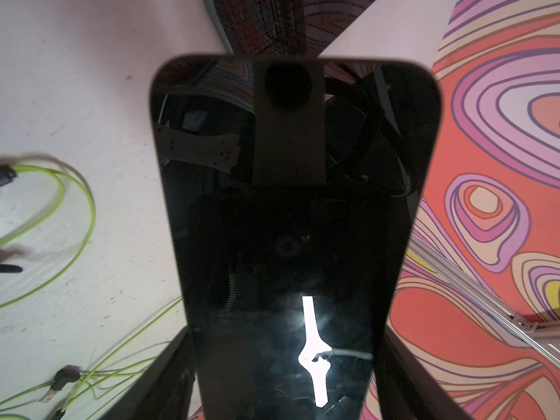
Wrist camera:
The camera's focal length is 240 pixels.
(1) How far from the camera would you say the point at 458,99 is?
Solution: About 39.0 centimeters.
(2) camera to the point at 546,157 distance pls
Solution: About 35.6 centimeters.
(3) Say which is more distant from the camera: the point at 421,307 or the point at 210,170.
Solution: The point at 421,307.
(4) the point at 140,239 vs the point at 557,111, which is further away
Solution: The point at 557,111.
